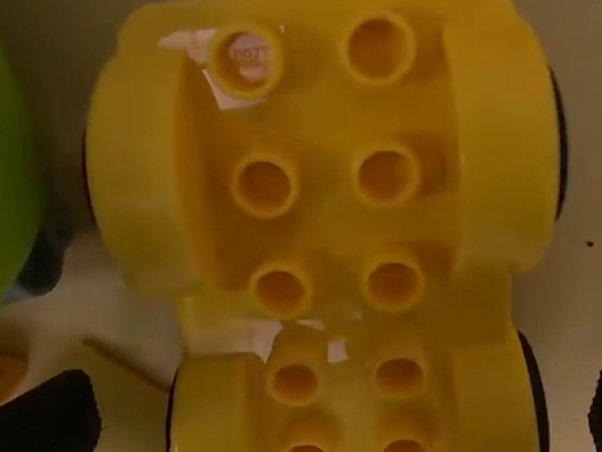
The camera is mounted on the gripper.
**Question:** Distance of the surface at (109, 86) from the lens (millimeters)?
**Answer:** 68

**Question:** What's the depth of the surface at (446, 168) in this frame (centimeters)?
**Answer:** 6.9

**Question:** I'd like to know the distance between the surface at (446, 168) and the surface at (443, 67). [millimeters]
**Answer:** 13

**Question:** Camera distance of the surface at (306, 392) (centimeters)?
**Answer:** 8.5

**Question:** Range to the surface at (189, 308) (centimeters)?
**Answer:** 8.5

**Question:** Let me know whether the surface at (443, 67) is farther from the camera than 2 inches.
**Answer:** yes

